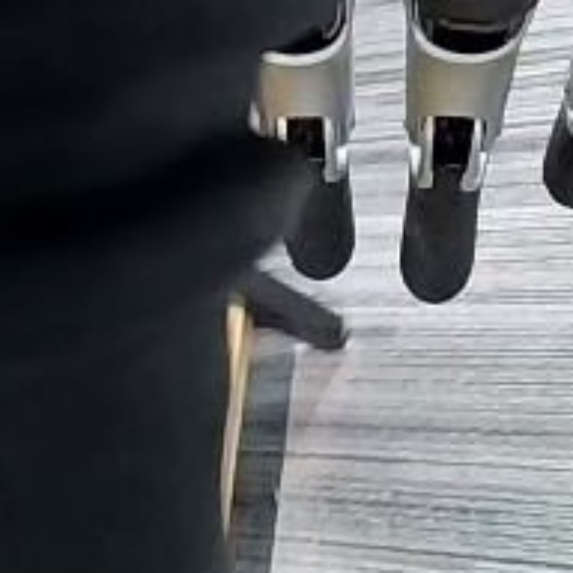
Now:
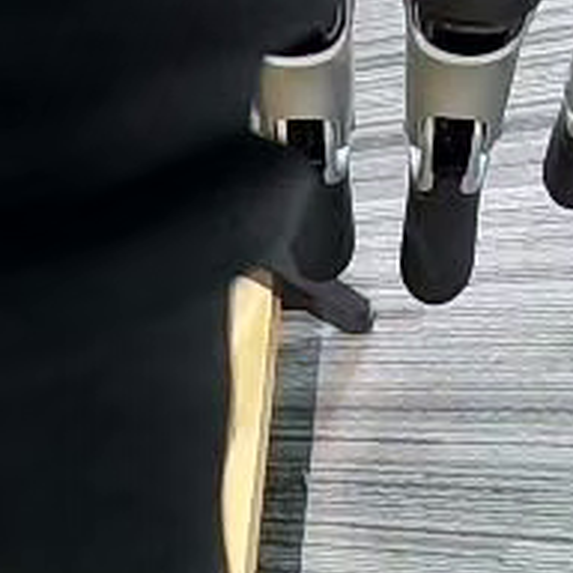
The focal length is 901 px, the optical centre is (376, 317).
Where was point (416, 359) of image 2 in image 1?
[387, 378]
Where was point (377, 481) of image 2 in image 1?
[346, 499]
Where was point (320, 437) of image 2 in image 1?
[291, 453]
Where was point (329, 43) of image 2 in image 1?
on the gripper
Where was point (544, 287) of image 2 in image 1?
[516, 309]
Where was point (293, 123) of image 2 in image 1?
on the gripper
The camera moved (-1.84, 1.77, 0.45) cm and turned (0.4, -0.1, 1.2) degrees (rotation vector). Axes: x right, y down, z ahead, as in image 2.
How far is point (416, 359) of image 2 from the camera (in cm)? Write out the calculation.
Match in image 1: (387, 378)
Lens distortion: small
Without the rotation = (387, 378) rotated by (-0.4, 0.1, -1.2) degrees = (390, 384)
Disparity in x = 390 - 416 = -26 px
Pixels from centre = 390 - 376 = 14 px
Depth = (focal length * move right - pixels from centre * move ahead) / disparity = (901 * (-1.84) - 14 * 0.45) / (-26) = (-1657.84 - 6.3) / (-26) = -1664.14 / (-26) = 64.0 cm
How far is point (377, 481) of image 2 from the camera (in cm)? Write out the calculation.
Match in image 1: (346, 499)
Lens distortion: small
Without the rotation = (346, 499) rotated by (-0.4, 0.1, -1.2) degrees = (351, 506)
Disparity in x = 351 - 377 = -26 px
Pixels from centre = 351 - 376 = -25 px
Depth = (focal length * move right - pixels from centre * move ahead) / disparity = (901 * (-1.84) - (-25) * 0.45) / (-26) = (-1657.84 - (-11.25)) / (-26) = -1646.59 / (-26) = 63.3 cm
